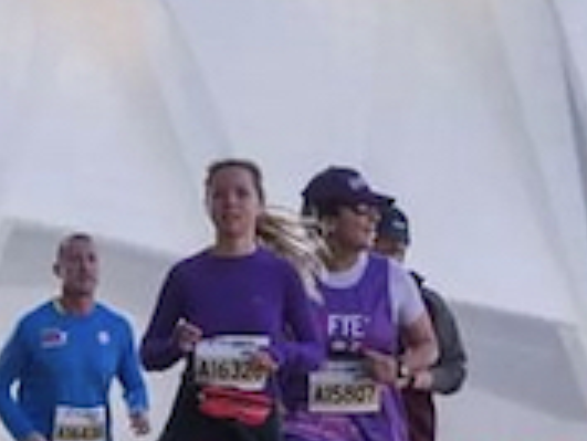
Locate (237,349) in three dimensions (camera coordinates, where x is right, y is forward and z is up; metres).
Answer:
(-0.14, 11.42, -0.31)

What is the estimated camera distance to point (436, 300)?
14556 millimetres

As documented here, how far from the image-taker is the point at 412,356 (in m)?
12.7

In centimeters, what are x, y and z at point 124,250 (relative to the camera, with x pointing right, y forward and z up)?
(-189, 5242, -33)

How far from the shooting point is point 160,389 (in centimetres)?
5421

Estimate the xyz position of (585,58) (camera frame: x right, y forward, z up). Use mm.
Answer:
(2895, 46606, 1612)

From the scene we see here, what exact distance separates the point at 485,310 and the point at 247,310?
132 feet

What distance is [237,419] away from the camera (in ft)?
37.4

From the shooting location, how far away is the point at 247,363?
11.4 m

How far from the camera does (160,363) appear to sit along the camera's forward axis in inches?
453

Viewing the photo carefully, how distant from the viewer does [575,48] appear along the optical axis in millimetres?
46543

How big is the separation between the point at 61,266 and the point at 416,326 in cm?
280

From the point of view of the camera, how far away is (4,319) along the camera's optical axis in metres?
54.6

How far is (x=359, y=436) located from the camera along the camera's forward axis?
12450mm
